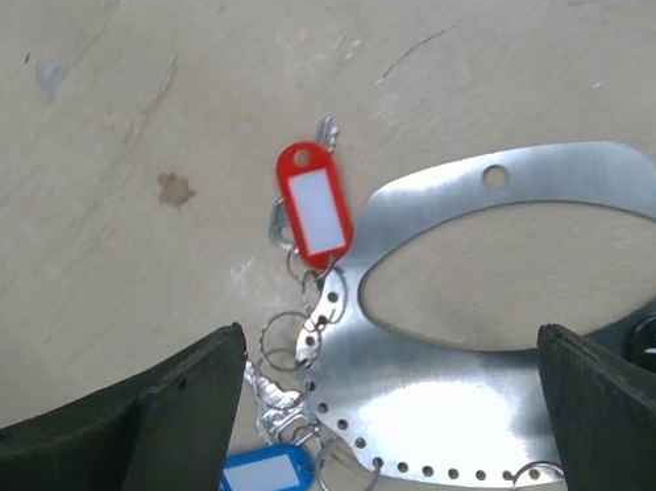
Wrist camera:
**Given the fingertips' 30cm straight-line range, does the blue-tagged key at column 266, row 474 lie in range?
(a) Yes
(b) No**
a

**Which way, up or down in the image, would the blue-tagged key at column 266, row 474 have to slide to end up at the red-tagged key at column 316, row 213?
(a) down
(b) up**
b

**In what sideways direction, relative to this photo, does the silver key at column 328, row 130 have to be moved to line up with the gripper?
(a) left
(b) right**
b

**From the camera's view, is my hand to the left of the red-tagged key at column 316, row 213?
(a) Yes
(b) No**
b

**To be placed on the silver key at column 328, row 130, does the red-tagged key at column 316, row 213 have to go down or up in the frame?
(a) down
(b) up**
b

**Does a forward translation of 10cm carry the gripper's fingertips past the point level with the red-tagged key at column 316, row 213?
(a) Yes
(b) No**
a

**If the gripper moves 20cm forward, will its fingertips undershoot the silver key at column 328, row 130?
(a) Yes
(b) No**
b

